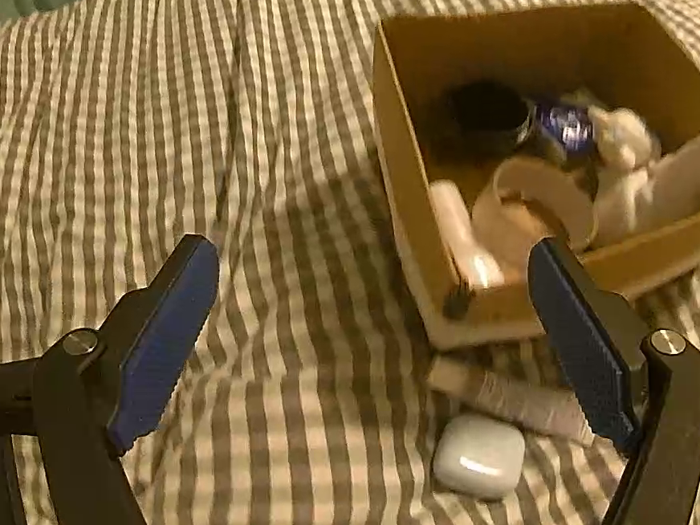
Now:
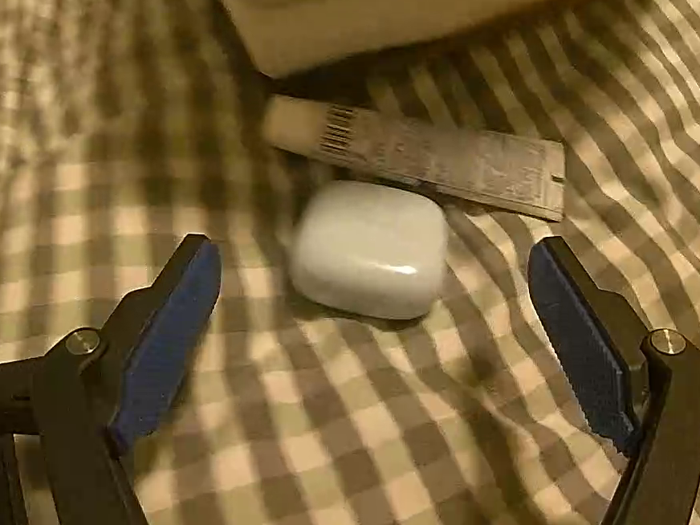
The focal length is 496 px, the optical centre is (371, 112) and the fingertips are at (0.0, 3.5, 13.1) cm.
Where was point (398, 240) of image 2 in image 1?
[499, 457]
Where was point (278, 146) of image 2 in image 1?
[434, 389]
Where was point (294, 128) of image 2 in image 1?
[447, 381]
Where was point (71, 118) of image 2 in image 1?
[290, 347]
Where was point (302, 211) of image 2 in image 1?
[442, 431]
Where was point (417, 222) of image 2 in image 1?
[510, 448]
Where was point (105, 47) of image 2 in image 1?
[304, 285]
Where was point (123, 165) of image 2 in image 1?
[344, 399]
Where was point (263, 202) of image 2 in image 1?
[422, 423]
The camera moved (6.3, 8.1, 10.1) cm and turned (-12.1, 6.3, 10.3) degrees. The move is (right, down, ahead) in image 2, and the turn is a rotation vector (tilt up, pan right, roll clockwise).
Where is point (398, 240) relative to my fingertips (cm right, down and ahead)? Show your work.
Match in image 1: (499, 457)
Lens distortion: too large to triangulate
Depth ≈ 14.9 cm
Right of the camera = (x − centre x) × depth / focal length = (398 − 371) × 14.9 / 496 = 0.8 cm
Down from the camera = (y − centre y) × depth / focal length = (240 − 112) × 14.9 / 496 = 3.8 cm
From the fingertips = (right, down, depth) − fingertips = (0.8, 3.8, 14.9) − (0.0, 3.5, 13.1) = (0.8, 0.3, 1.8) cm
Is that point where the fingertips would close? no
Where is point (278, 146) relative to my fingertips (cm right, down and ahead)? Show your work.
Match in image 1: (434, 389)
Lens distortion: too large to triangulate
Depth ≈ 17.7 cm
Right of the camera = (x − centre x) × depth / focal length = (278 − 371) × 17.7 / 496 = -3.3 cm
Down from the camera = (y − centre y) × depth / focal length = (146 − 112) × 17.7 / 496 = 1.2 cm
From the fingertips = (right, down, depth) − fingertips = (-3.3, 1.2, 17.7) − (0.0, 3.5, 13.1) = (-3.3, -2.3, 4.6) cm
Is that point where the fingertips would close? no
